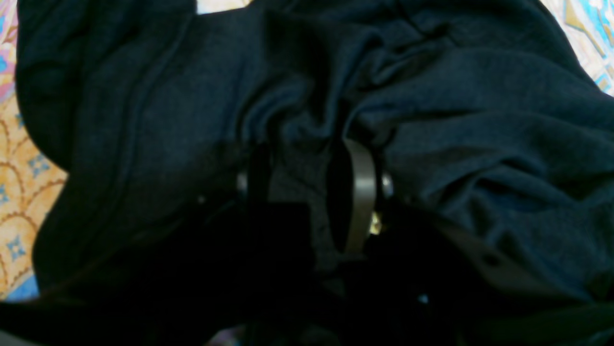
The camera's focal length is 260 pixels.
point (513, 194) distance from lens (millimetres): 121
excess range of point (522, 68) relative to point (451, 227) (millimetres): 54
viewer distance to point (516, 201) (millimetres): 122
sensor-to-point (436, 151) distance (millimetres): 118
distance from camera to point (528, 187) (millimetres): 118
line length point (511, 276) to point (516, 201) (millimetres): 87
point (511, 276) distance from lens (millimetres): 54
